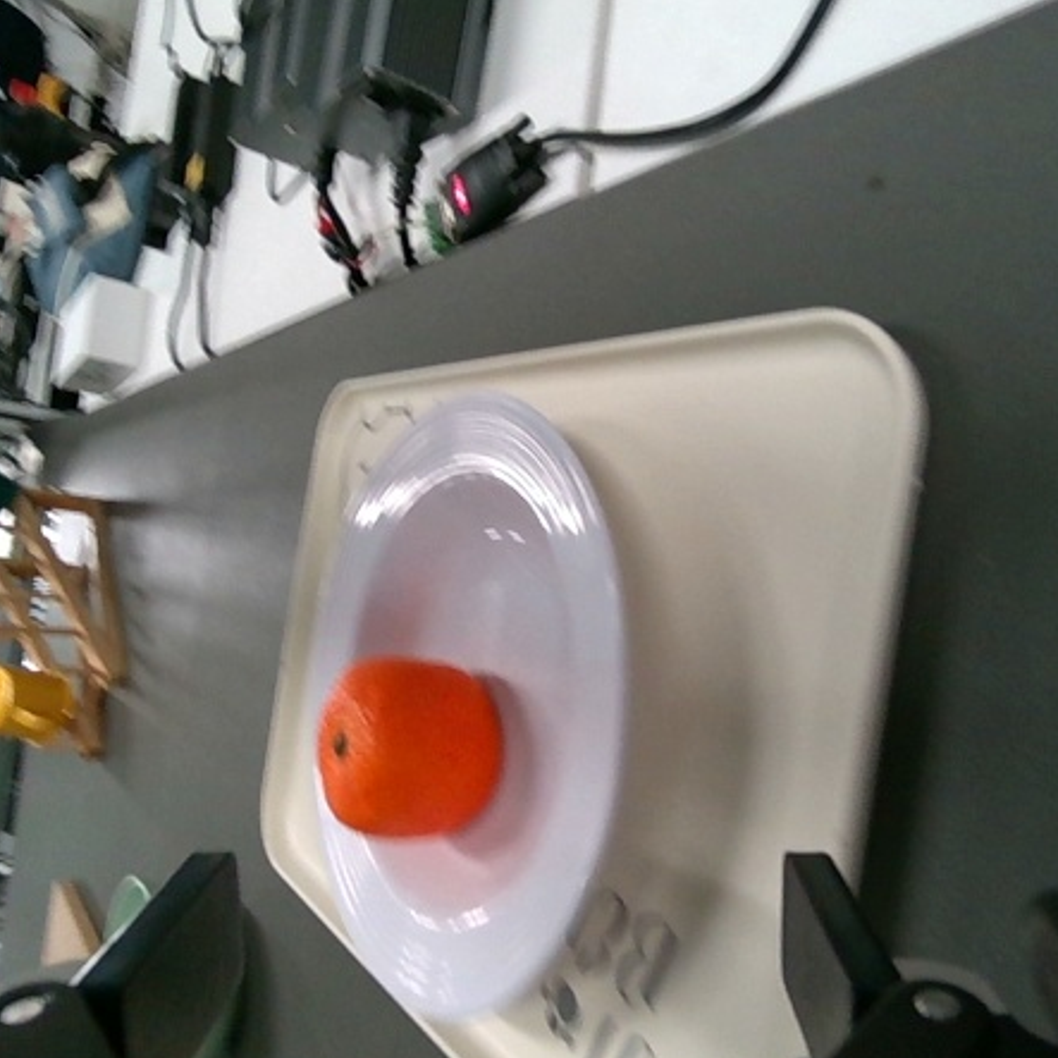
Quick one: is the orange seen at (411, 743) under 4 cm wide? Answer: no
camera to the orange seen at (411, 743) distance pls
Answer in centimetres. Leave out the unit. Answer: 32.6
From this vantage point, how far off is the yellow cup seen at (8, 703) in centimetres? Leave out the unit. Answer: 89.2
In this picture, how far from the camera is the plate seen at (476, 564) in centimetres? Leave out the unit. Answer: 38.6
